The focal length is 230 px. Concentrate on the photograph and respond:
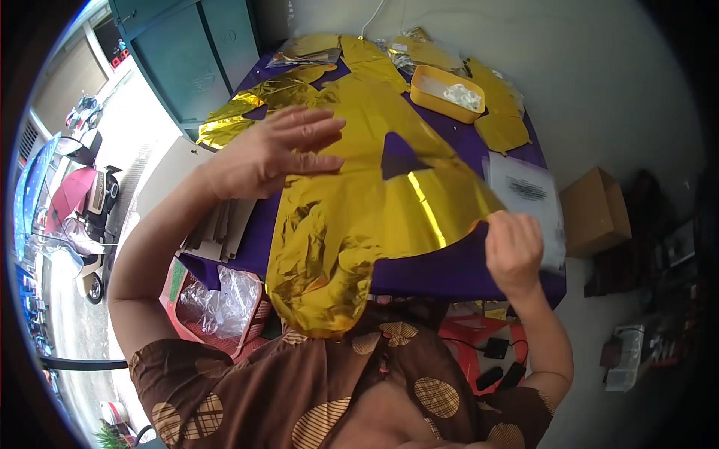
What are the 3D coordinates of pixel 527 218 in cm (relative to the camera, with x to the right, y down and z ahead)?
(21.2, -0.6, 24.3)

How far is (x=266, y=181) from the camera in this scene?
0.711 feet

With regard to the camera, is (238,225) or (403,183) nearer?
(403,183)

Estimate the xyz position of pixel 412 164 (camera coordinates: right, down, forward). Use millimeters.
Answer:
(60, -73, 276)

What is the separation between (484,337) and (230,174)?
2.793ft

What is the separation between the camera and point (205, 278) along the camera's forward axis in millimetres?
502

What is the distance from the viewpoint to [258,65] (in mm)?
554

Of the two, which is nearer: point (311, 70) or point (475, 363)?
point (311, 70)

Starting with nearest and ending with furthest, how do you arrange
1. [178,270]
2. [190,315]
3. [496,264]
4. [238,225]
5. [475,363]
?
[496,264], [238,225], [475,363], [190,315], [178,270]

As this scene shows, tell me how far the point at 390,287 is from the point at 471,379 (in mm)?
577

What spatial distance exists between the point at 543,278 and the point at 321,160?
46.7 cm

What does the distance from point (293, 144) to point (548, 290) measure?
53.7cm

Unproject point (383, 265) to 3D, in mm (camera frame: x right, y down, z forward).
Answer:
(33, 69, 370)

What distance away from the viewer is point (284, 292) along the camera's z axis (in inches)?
8.87

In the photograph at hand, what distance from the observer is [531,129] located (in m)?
0.535

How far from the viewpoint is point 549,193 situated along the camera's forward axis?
0.428m

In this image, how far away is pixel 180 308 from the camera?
723 millimetres

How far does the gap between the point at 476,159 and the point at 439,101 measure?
0.533 feet

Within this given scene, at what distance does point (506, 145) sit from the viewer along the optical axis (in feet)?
1.569

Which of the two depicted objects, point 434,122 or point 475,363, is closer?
point 434,122

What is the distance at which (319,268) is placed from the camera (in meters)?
0.234

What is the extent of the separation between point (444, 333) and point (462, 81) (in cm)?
84.8

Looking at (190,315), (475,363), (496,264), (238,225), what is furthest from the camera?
(190,315)
